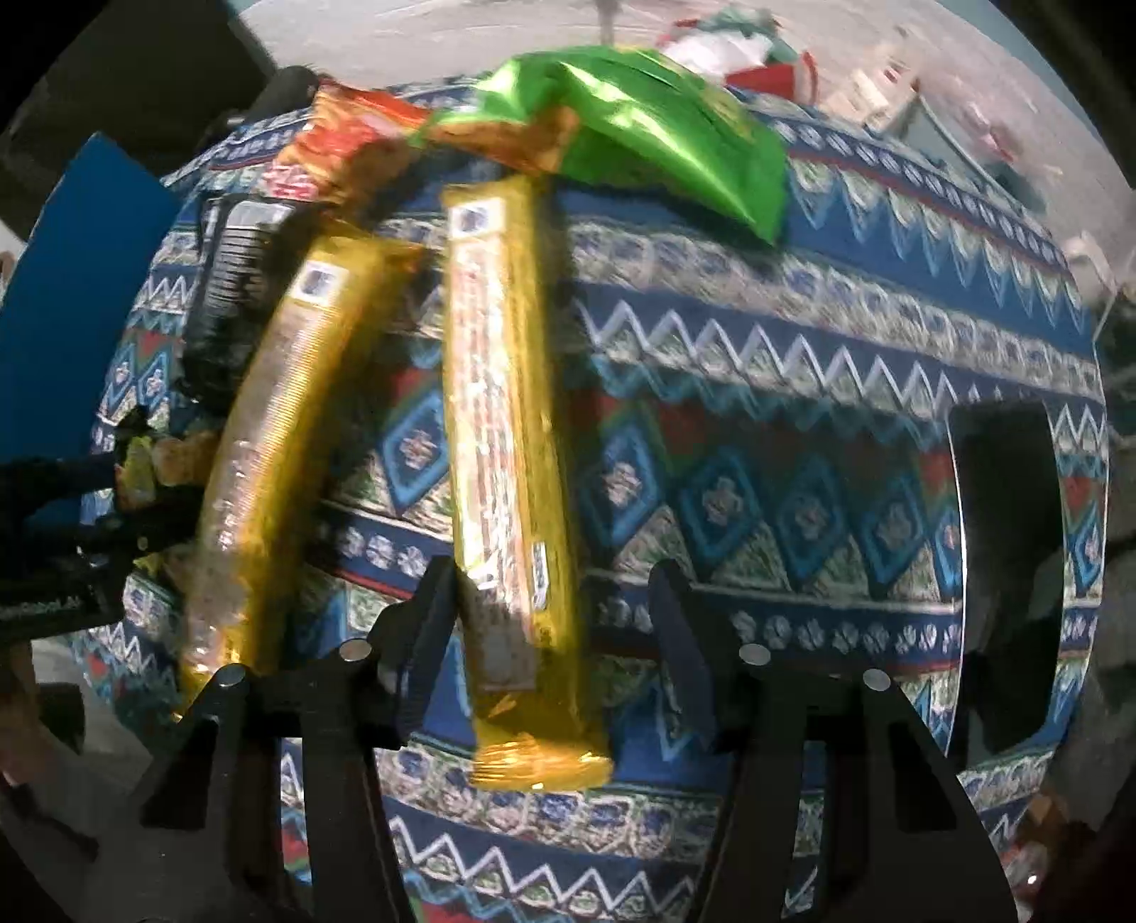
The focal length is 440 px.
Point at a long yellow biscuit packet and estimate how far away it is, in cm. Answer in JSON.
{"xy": [538, 728], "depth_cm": 10.3}
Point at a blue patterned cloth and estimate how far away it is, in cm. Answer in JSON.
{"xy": [759, 402], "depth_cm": 14.2}
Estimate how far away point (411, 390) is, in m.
0.161
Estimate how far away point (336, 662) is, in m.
0.070
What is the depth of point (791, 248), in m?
0.141
